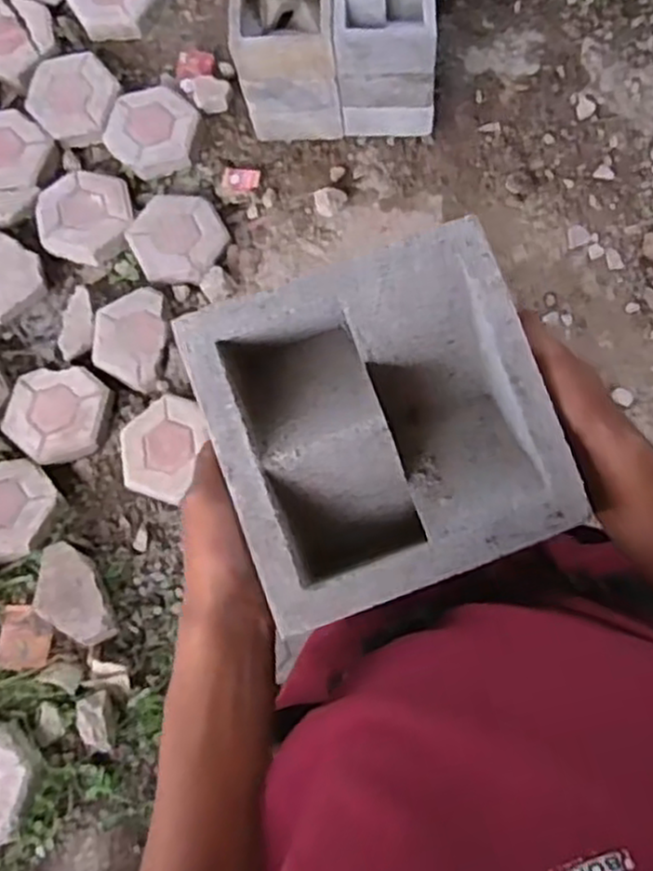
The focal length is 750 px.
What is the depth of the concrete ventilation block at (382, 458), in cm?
47.0
